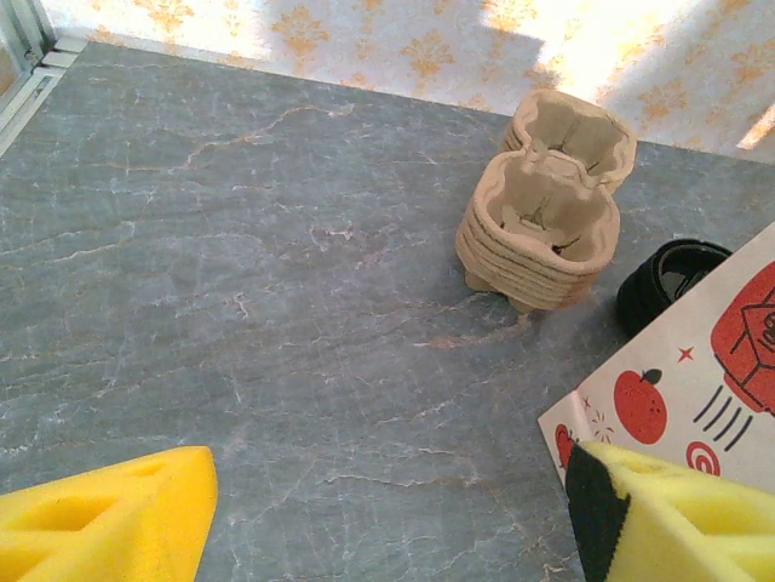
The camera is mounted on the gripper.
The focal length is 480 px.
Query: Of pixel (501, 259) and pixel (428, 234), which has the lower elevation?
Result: pixel (428, 234)
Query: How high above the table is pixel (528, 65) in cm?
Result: 4.6 cm
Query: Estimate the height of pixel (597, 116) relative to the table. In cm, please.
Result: 8.4 cm
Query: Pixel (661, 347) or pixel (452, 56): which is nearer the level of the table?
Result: pixel (452, 56)
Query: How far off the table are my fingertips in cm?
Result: 21.9 cm
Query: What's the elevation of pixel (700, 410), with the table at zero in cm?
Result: 14.3 cm
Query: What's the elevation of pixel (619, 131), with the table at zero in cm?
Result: 8.3 cm
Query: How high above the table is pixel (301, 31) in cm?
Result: 3.6 cm
